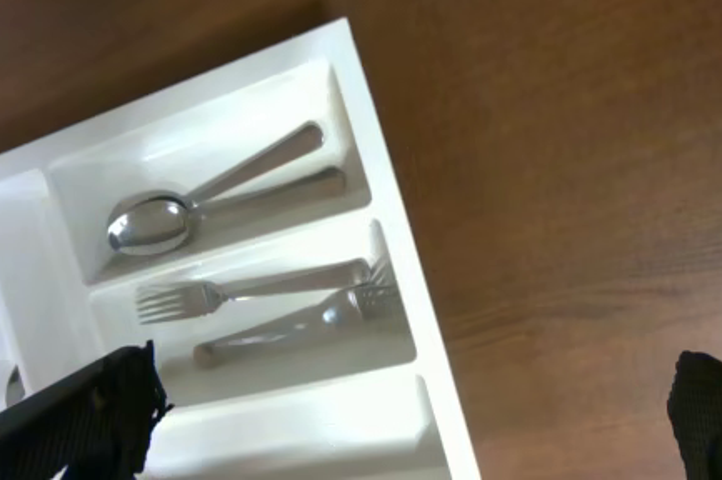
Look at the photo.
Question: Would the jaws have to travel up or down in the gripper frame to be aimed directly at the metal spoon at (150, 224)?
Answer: down

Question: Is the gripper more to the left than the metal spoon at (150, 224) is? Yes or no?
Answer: no

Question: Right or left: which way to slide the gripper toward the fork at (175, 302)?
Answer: left

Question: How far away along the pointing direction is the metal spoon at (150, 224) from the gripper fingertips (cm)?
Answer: approx. 28.8 cm

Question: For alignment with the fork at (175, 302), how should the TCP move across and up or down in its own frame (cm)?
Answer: left: 18.7 cm, then down: 19.5 cm

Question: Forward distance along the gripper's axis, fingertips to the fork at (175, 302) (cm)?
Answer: approx. 27.3 cm

